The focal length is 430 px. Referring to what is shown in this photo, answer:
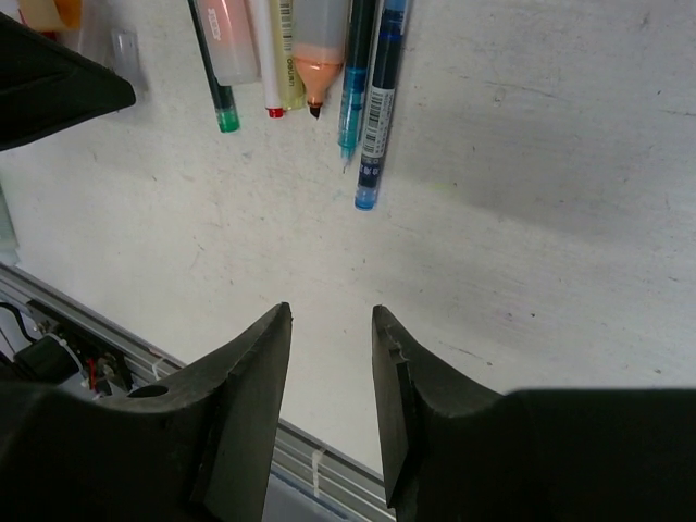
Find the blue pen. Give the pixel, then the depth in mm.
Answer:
(381,98), 176 mm

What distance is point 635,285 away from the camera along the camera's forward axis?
16.7 cm

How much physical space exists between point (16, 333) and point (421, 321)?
2.591 ft

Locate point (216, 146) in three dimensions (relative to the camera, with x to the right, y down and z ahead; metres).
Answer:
(-0.077, -0.071, 0.250)

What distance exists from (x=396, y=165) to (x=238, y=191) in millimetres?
109

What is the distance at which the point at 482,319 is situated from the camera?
0.699 ft

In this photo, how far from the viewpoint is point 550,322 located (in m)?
0.194

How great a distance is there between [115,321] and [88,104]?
0.300 m

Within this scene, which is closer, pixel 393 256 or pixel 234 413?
pixel 234 413

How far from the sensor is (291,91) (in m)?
0.196

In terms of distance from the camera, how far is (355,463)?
34.9 centimetres

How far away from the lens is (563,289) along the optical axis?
0.601 ft

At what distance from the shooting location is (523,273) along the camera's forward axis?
18.9 centimetres

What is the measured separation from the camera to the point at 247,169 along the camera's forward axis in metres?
0.246

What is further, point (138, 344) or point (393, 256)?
point (138, 344)

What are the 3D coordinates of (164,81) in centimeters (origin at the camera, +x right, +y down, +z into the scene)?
(-10.7, -10.9, 24.6)

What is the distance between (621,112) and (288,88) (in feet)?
0.442
